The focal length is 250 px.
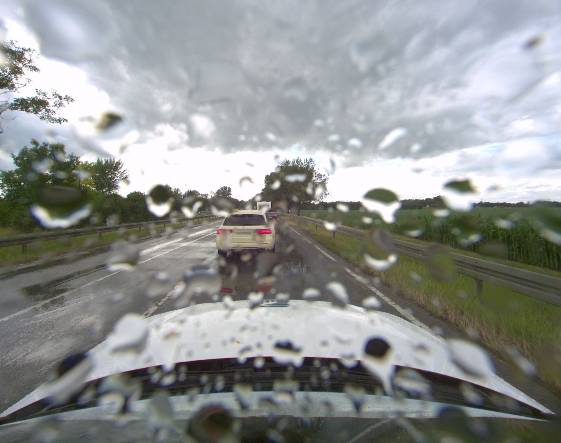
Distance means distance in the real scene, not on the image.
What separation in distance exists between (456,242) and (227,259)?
14.1m

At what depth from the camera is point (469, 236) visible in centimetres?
1396

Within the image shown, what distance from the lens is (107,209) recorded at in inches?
1301

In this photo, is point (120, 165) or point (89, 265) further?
point (120, 165)

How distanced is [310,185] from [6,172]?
133 ft

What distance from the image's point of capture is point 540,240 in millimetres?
10438

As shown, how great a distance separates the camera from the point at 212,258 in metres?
7.36

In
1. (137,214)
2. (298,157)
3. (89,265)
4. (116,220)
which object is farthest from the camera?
(298,157)

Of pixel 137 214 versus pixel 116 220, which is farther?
pixel 137 214

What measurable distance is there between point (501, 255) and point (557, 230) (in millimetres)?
2067

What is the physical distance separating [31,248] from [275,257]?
10227mm

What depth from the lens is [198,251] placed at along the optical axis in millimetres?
8847

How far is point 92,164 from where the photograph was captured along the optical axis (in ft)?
143

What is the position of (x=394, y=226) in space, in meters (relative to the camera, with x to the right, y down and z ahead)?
(9.72, 0.38, 22.06)

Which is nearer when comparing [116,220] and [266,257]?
[266,257]

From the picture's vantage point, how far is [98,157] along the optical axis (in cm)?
4097

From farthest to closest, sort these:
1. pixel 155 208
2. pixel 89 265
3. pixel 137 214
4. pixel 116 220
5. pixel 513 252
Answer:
pixel 155 208 → pixel 137 214 → pixel 116 220 → pixel 513 252 → pixel 89 265

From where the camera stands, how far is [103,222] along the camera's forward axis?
1274 inches

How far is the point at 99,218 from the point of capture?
3183 cm

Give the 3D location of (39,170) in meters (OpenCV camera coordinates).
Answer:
(-24.71, -5.11, 23.72)

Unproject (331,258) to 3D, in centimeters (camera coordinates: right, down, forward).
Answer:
(147, 106, 741)

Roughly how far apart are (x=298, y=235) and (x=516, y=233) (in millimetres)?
9425

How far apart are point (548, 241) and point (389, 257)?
743 cm
